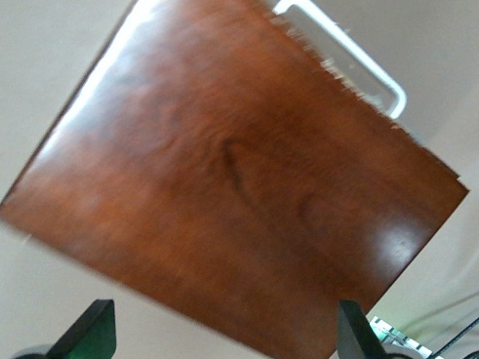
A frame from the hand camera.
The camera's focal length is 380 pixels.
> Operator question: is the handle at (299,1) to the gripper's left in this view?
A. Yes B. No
B
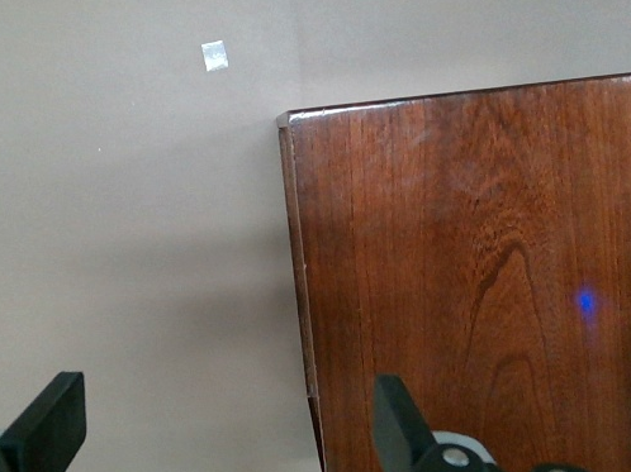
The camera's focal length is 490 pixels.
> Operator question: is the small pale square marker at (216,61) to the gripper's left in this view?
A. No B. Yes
B
